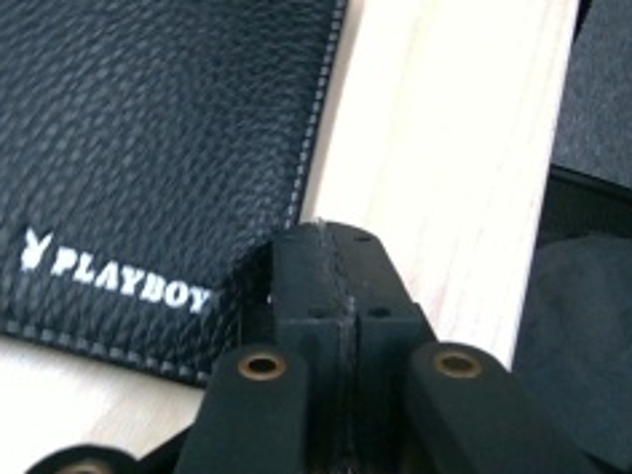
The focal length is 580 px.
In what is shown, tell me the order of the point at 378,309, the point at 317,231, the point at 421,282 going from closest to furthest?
the point at 378,309
the point at 317,231
the point at 421,282

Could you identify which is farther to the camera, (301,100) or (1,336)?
(301,100)

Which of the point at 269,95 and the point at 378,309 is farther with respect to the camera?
the point at 269,95

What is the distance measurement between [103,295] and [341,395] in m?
0.05

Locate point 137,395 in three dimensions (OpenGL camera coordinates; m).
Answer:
(-0.033, -0.029, -0.105)

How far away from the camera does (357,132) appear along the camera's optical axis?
0.13 meters

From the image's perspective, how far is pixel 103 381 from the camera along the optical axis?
0.341 ft

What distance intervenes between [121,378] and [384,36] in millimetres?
99

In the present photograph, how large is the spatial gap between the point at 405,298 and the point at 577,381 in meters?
0.18

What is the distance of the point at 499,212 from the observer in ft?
0.43

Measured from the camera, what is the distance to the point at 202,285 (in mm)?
103

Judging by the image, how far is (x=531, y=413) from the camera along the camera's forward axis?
0.200 feet

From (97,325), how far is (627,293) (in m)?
0.22

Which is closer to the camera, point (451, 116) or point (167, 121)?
point (167, 121)

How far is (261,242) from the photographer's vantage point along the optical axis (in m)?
0.10

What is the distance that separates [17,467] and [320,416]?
0.192 feet

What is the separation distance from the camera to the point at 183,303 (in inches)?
4.11

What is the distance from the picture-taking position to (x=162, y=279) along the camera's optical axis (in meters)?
0.10

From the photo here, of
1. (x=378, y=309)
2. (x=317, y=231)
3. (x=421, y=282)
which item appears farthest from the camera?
(x=421, y=282)

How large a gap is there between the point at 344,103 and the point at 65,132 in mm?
61

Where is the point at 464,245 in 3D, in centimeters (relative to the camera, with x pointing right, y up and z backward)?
(3.2, -0.2, -12.7)

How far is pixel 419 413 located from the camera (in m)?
0.07

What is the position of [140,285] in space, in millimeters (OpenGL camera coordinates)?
(-32, -9, -104)
